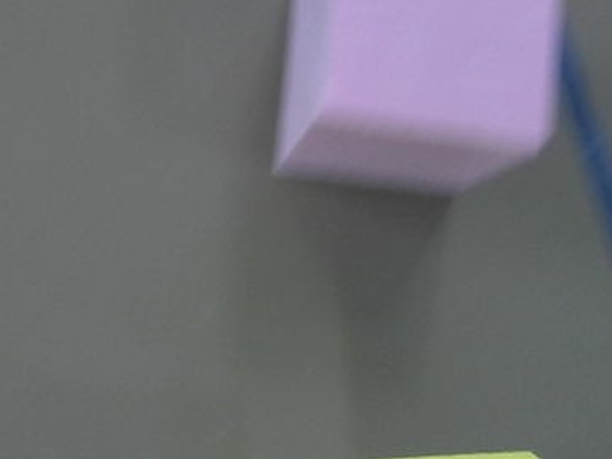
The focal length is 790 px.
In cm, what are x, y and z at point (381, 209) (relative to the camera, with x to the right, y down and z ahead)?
(2.6, -0.7, 27.2)

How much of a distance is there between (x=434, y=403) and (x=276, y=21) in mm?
141

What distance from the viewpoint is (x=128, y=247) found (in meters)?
0.254

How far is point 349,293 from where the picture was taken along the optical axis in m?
0.267

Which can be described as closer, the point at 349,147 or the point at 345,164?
the point at 349,147

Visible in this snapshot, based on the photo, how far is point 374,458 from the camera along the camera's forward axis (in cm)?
26.1

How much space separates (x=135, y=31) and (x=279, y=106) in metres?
0.051

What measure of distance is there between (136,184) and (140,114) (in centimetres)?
2.3

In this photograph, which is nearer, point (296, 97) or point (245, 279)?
point (296, 97)

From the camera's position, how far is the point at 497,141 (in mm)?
204

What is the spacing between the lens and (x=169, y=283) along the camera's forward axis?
0.838 feet

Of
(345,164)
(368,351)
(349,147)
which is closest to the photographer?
(349,147)

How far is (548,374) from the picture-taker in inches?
10.90

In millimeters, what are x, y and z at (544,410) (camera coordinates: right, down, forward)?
(86, 65, 275)

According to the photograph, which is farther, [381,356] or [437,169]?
[381,356]

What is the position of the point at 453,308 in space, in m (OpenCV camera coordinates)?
(0.052, 0.028, 0.273)

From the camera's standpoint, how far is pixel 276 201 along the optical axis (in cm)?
26.6

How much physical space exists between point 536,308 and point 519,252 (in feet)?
0.070

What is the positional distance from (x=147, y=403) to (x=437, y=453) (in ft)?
0.323

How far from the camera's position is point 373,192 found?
0.892 ft

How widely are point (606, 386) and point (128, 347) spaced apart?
0.170 meters

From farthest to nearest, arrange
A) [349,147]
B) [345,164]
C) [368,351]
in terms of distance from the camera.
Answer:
[368,351]
[345,164]
[349,147]

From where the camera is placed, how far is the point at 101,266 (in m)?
0.252
